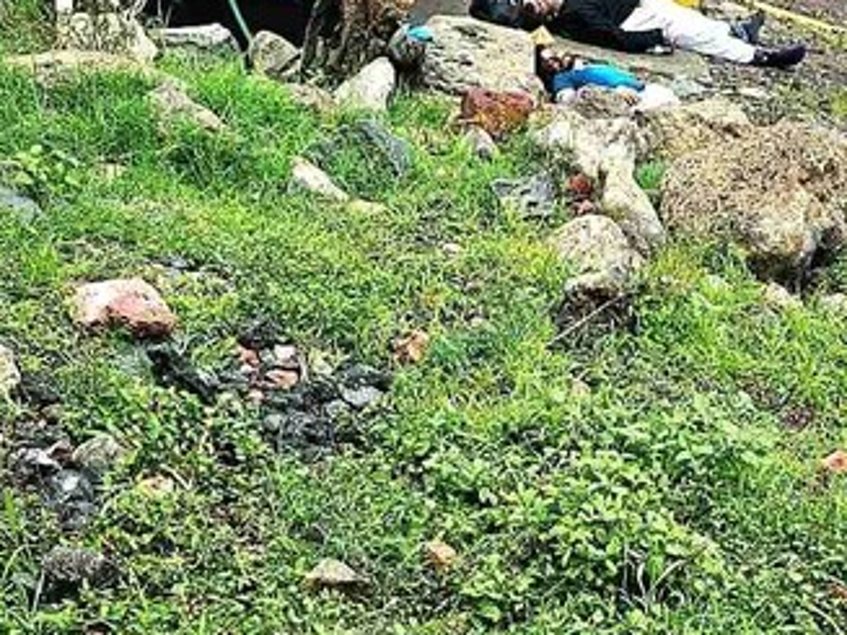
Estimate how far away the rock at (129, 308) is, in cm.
392.2
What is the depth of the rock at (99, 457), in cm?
343.9
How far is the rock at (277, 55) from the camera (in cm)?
703.1
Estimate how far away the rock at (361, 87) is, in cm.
657.2
